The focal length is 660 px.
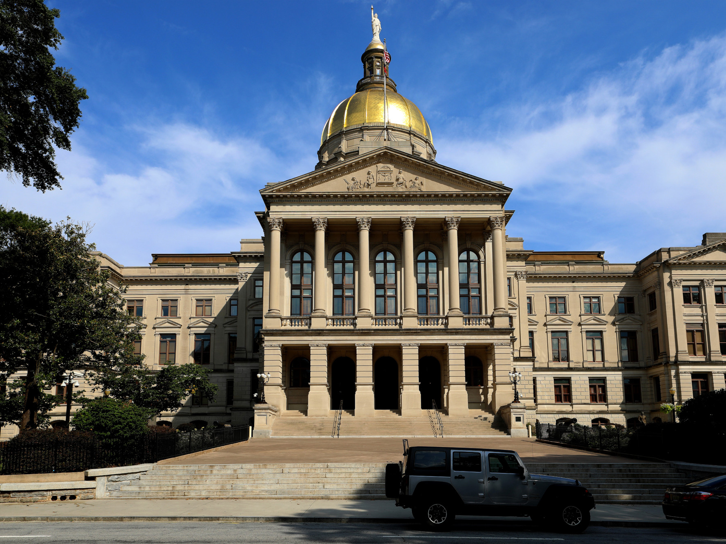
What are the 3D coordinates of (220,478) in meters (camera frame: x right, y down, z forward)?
(-4.86, 7.07, 22.77)

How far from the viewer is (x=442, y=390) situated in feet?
162

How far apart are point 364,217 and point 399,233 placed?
3.87m

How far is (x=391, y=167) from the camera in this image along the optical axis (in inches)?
1981

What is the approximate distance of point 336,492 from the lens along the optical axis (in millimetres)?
20994

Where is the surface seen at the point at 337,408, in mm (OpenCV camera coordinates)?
(-1958, 10367, 50617)

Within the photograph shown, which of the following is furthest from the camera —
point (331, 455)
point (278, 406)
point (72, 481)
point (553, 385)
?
point (553, 385)

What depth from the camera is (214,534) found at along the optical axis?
575 inches

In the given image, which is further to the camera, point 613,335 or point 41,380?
point 613,335

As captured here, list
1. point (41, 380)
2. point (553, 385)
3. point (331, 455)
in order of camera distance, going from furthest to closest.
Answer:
point (553, 385) → point (41, 380) → point (331, 455)

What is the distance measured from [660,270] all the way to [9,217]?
5321 centimetres

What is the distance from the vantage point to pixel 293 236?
5218 cm

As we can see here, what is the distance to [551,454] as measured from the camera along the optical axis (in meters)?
27.9

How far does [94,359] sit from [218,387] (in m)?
21.7

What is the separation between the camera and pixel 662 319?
6060 cm

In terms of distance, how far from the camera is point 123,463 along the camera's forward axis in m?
22.7

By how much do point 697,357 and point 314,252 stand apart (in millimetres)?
35858

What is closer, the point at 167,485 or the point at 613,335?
the point at 167,485

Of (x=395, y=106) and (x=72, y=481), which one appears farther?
(x=395, y=106)

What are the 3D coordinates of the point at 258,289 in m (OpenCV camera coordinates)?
(-9.89, 1.67, 62.70)

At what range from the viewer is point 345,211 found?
163ft

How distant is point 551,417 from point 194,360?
33.8 m

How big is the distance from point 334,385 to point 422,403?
22.5 feet
